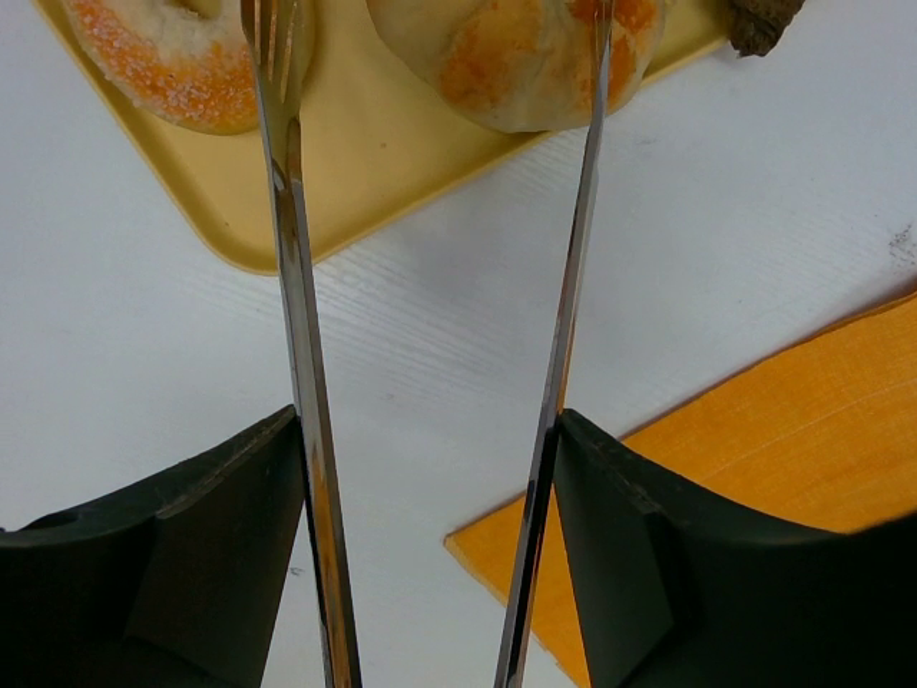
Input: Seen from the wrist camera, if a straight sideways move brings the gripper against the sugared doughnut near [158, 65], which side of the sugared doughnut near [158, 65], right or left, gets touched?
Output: right
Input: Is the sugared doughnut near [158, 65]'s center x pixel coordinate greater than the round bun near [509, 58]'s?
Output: no
